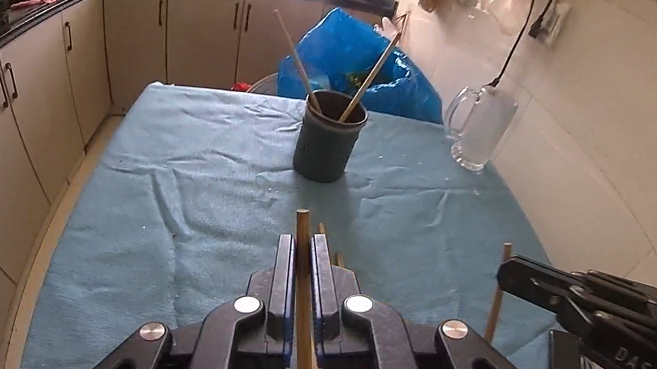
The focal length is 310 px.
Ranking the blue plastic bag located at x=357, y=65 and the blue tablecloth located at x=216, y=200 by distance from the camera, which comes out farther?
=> the blue plastic bag
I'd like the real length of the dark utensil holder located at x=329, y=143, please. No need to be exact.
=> 13 cm
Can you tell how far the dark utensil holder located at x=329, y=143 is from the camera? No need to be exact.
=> 37 cm
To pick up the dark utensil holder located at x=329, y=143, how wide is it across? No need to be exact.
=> 7 cm
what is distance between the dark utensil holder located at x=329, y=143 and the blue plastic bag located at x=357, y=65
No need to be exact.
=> 54 cm
